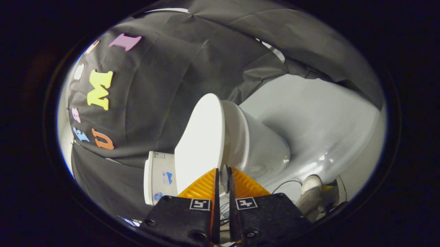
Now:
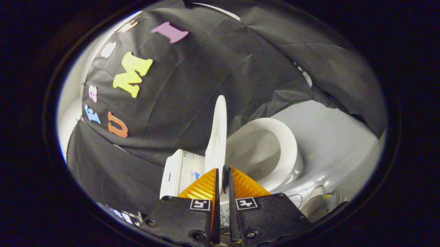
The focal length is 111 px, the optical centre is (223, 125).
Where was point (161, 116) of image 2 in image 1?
[135, 121]
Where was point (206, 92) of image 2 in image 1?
[170, 89]
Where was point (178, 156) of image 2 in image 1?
[150, 158]
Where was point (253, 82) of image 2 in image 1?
[216, 67]
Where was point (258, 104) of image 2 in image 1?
[230, 88]
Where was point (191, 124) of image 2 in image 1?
[166, 123]
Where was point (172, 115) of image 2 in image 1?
[145, 118]
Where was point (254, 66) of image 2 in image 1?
[213, 50]
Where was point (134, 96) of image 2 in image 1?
[106, 108]
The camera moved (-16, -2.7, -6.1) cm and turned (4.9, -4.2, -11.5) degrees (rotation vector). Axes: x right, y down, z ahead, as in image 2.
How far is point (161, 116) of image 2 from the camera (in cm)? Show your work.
Same point in image 1: (135, 121)
Lens distortion: too large to triangulate
Depth ≈ 93.3 cm
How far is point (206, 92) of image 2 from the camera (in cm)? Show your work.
Same point in image 1: (170, 89)
Lens distortion: too large to triangulate
Depth ≈ 89.7 cm
